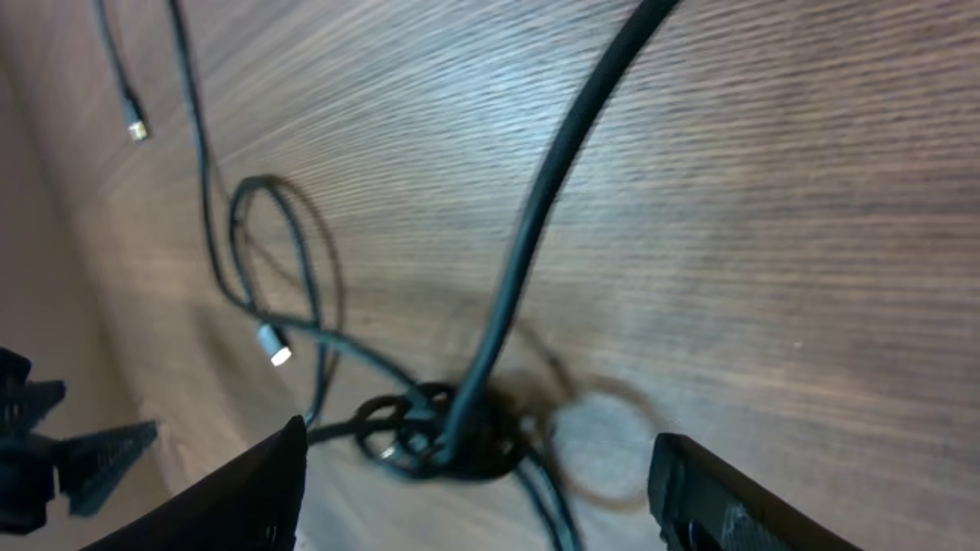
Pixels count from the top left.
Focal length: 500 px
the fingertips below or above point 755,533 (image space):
above
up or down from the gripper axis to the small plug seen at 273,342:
down
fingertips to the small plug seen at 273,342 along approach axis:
0.205 m
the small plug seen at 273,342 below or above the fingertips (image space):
above
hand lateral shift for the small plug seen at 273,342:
0.141 m left
